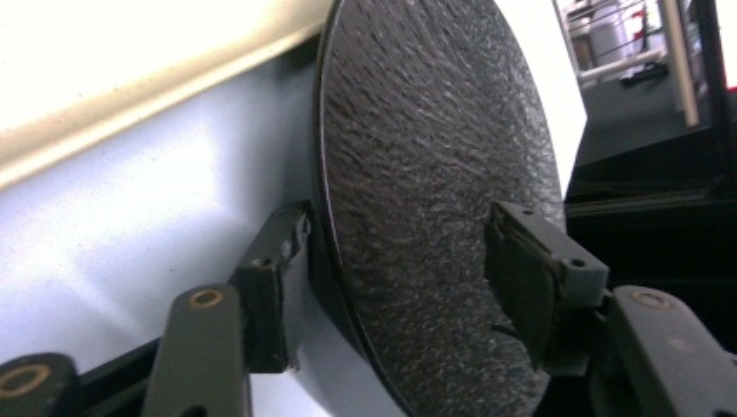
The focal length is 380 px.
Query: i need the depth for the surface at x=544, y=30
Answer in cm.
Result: 36.9 cm
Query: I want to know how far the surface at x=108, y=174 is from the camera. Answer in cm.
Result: 8.2 cm
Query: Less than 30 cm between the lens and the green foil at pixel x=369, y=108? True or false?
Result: can't see any green foil
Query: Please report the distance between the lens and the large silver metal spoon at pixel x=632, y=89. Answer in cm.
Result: large silver metal spoon not found
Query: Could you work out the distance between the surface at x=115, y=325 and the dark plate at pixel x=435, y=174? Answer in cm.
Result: 12.3 cm
